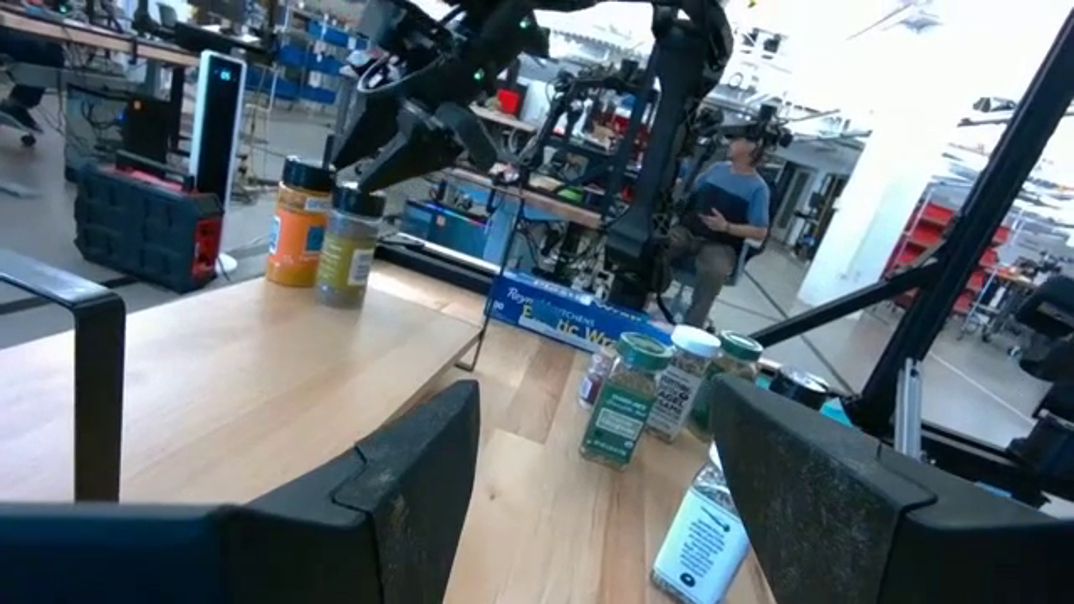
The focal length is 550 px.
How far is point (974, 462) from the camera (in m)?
0.739
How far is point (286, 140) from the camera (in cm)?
406.8
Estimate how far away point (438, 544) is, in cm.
8.0
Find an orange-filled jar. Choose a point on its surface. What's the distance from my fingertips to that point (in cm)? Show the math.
Where the fingertips would meet: at (591, 401), depth ≈ 11.0 cm
Orange-filled jar: at (301, 222), depth ≈ 47.2 cm
Forward = object depth - fingertip depth = 47.2 - 11.0 = 36.2 cm
Right of the fingertips ≈ -21.9 cm
Down from the fingertips ≈ -9.3 cm
Total distance = √(forward² + right² + down²) = √(36.2² + (-21.9)² + (-9.3)²) = 43.3 cm
